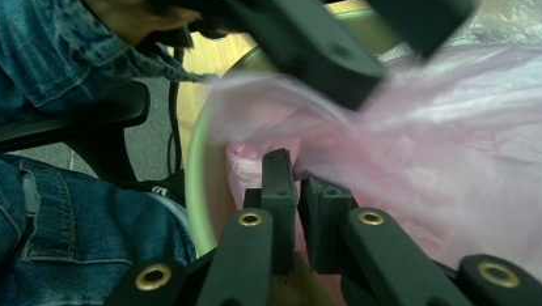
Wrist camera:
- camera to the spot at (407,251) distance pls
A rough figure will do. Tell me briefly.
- 6 cm or so.
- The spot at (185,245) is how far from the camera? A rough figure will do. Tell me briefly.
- I'd estimate 34 cm.
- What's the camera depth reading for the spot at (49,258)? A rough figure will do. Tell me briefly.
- It's roughly 22 cm from the lens.
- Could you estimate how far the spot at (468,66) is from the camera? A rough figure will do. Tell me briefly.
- Estimated at 18 cm.
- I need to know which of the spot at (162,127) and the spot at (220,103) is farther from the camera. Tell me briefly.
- My answer is the spot at (162,127).
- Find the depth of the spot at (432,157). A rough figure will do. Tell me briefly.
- Around 17 cm.
